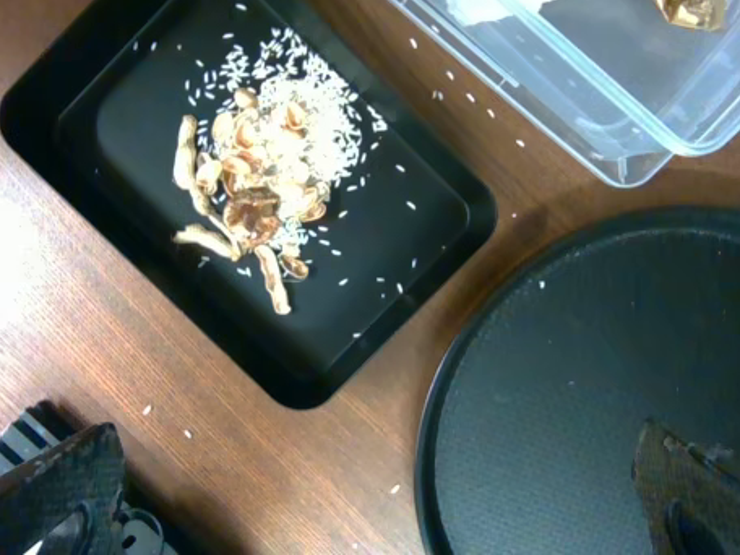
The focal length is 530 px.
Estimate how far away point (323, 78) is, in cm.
35.6
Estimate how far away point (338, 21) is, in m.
0.36
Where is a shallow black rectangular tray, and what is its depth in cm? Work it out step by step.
Location: (96, 106)
Edge pixels: (87, 8), (408, 315)
Apparent span = √((408 - 87)² + (315 - 8)²) = 444 px
True span ≈ 27.6 cm
Distance = focal length × true span / apparent span = 530 × 27.6 / 444 = 32.9 cm
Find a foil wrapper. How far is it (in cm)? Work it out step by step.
Location: (695, 12)
Edge pixels: (654, 1), (725, 15)
Apparent span = √((725 - 654)² + (15 - 1)²) = 72 px
True span ≈ 4.3 cm
Distance = focal length × true span / apparent span = 530 × 4.3 / 72 = 31.7 cm
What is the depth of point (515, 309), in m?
0.36
